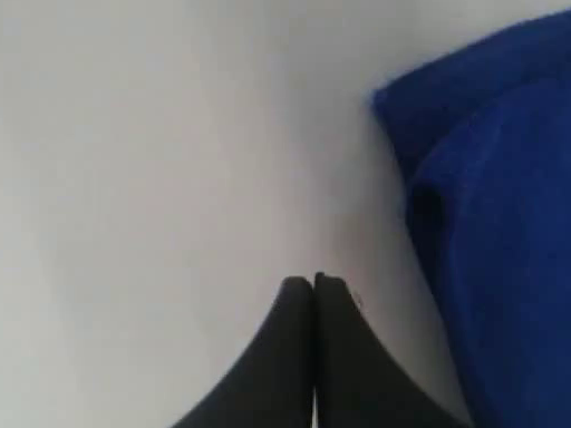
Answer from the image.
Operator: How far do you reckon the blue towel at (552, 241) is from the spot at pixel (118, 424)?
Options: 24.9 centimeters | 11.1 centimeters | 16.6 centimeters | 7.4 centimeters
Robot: 16.6 centimeters
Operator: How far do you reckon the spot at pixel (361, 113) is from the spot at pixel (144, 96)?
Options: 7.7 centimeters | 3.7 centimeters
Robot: 7.7 centimeters
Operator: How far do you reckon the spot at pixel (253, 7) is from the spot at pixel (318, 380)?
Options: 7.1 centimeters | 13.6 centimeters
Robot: 13.6 centimeters
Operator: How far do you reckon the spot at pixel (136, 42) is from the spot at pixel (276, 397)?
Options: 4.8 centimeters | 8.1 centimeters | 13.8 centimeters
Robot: 13.8 centimeters
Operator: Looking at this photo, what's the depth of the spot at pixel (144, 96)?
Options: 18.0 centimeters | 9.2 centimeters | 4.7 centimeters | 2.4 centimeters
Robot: 18.0 centimeters
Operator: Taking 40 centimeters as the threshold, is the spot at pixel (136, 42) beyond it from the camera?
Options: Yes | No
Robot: No
